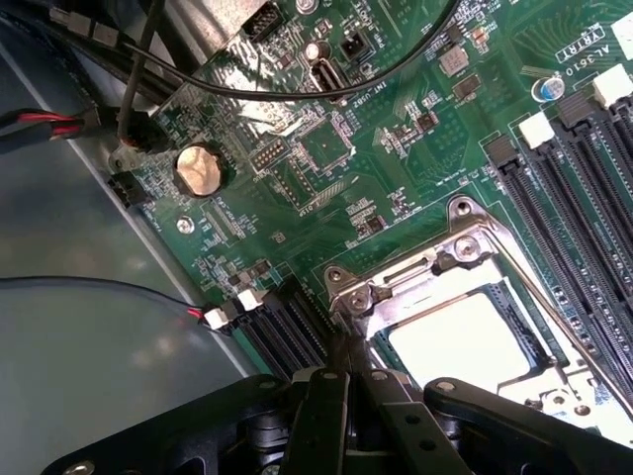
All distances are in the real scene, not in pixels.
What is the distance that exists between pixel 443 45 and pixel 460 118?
0.02 m

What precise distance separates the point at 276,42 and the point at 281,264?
8.6 cm

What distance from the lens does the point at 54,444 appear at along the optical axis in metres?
0.11

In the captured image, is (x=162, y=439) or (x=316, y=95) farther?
(x=316, y=95)

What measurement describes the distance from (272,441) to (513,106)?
0.406 feet

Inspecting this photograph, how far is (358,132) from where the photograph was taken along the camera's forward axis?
0.14m

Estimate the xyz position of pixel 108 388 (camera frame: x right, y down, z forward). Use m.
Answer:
(-0.071, 0.050, 0.132)

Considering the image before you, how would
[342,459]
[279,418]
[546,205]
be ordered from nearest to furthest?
[342,459] → [279,418] → [546,205]

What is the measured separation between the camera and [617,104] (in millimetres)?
104

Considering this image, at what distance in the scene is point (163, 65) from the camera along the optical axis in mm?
116

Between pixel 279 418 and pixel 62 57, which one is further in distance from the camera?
pixel 62 57

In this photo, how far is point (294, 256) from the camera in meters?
0.16

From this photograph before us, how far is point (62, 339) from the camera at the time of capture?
0.419 ft

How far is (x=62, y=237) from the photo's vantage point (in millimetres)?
144

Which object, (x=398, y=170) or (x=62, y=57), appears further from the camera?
(x=62, y=57)

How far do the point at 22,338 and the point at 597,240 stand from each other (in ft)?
0.61

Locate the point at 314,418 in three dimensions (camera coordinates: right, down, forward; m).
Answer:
(0.000, 0.039, 0.087)

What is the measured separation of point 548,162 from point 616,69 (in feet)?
0.10

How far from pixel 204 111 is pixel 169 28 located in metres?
0.04

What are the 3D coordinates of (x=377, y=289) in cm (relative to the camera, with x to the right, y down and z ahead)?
(2.4, 1.9, 15.4)

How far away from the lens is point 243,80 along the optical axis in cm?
14.5

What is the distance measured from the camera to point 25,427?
108 millimetres

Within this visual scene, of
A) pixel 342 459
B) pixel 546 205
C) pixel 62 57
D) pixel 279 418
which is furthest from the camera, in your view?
pixel 62 57
